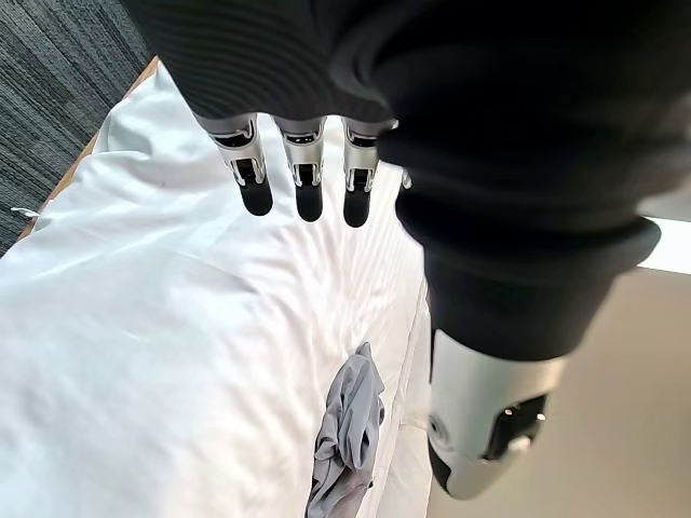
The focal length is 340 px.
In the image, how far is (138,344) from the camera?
265 millimetres

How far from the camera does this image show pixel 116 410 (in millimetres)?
248

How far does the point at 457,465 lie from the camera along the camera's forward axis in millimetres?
87

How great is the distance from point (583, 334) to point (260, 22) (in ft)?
0.277

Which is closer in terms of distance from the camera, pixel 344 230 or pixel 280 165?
pixel 280 165

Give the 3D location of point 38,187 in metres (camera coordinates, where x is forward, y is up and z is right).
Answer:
(0.557, 0.153, -0.524)

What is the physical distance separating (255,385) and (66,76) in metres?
0.620

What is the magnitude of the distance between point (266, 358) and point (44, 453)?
16.4 cm

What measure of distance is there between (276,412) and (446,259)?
1.042 feet

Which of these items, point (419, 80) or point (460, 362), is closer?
point (419, 80)

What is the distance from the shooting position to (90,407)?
0.245m

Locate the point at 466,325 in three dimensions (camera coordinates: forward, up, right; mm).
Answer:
(66, -9, 22)

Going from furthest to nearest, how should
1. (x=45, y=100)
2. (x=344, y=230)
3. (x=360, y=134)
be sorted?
(x=45, y=100)
(x=344, y=230)
(x=360, y=134)

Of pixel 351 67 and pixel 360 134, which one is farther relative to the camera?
pixel 360 134

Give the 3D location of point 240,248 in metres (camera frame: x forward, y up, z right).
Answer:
(0.317, 0.028, -0.106)

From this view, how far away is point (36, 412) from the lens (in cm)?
23.8

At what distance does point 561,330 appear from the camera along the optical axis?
0.203 feet

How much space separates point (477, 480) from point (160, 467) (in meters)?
0.250

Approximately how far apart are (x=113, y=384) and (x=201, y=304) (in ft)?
0.273

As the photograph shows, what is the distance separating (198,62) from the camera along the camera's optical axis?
7.3 cm

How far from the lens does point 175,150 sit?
1.081 ft

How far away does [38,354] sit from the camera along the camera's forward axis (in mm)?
251

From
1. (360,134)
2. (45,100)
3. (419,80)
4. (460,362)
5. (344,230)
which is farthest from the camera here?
(45,100)
